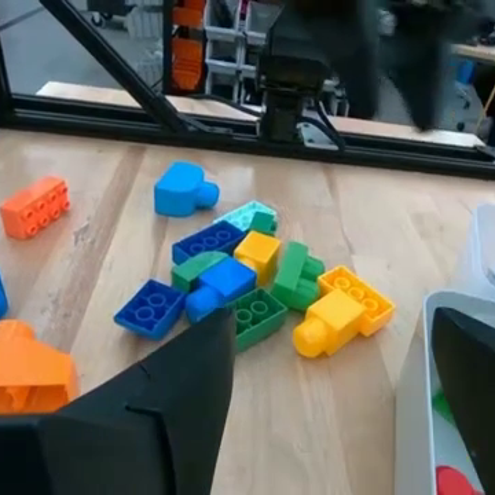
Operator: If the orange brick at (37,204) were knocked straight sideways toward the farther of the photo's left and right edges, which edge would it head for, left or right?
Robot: Right
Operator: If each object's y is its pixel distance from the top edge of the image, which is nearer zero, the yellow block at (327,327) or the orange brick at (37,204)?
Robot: The orange brick
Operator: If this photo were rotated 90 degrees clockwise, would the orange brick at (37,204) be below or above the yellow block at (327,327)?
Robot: Above
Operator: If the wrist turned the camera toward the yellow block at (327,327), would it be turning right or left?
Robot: Right
